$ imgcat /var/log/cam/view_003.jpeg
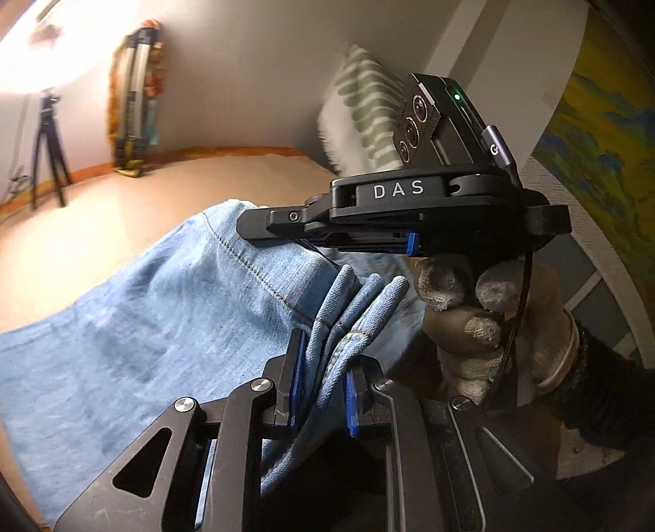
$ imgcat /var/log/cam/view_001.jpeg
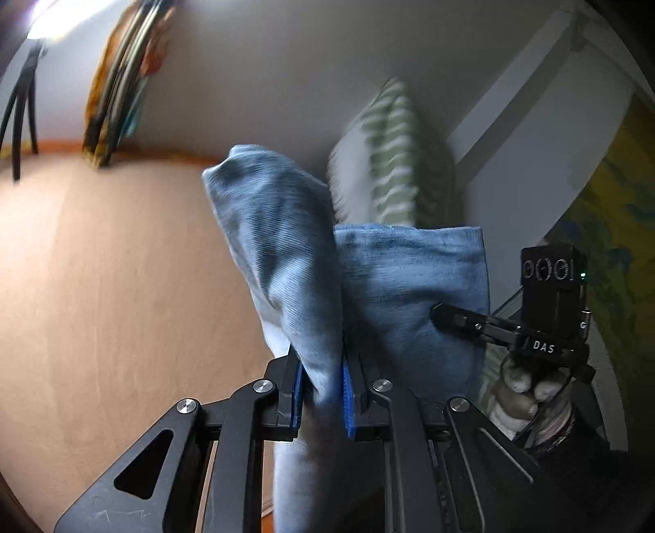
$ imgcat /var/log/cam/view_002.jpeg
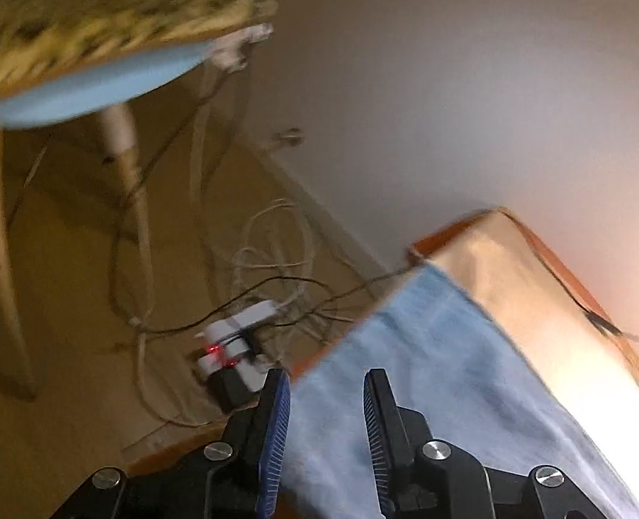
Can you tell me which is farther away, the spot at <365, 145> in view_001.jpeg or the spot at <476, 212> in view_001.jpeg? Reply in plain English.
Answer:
I think the spot at <476, 212> in view_001.jpeg.
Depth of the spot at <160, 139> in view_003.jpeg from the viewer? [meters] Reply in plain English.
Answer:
Estimated at 0.441 metres.
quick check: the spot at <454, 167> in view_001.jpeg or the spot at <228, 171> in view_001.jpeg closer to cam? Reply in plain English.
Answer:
the spot at <228, 171> in view_001.jpeg
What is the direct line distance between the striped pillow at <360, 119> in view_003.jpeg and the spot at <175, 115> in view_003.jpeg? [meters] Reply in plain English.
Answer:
Best guess: 0.499 metres.
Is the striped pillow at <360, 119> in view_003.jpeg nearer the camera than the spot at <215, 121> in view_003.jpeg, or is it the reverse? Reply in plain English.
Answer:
Going with the spot at <215, 121> in view_003.jpeg.
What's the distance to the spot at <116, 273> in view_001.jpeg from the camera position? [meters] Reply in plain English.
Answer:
0.205 metres, roughly.
